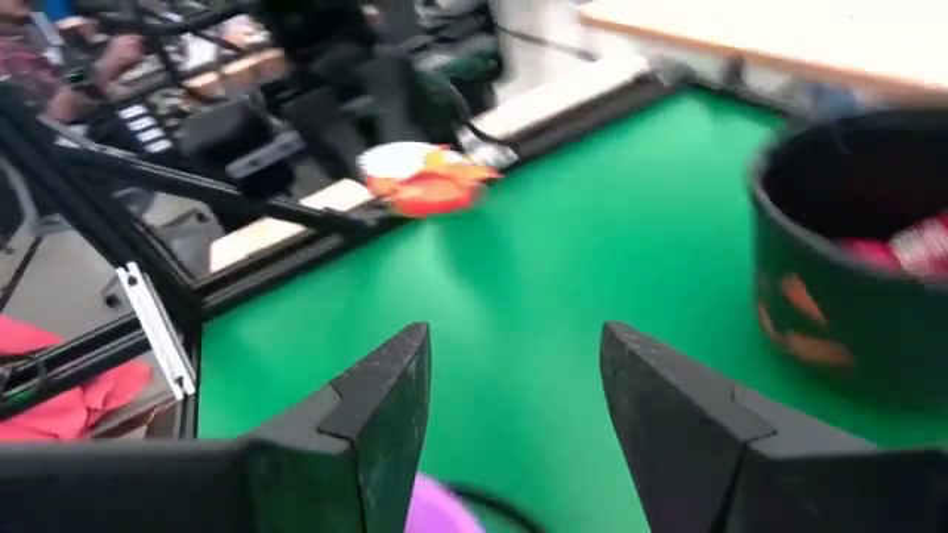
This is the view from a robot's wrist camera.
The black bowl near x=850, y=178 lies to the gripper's right.
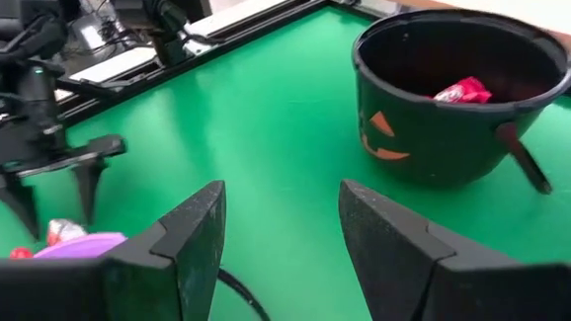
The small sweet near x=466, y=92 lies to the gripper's right.
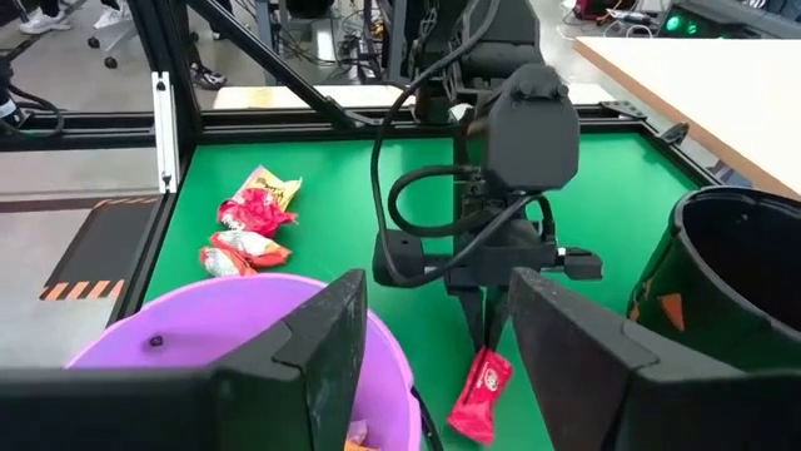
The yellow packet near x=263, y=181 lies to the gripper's left.
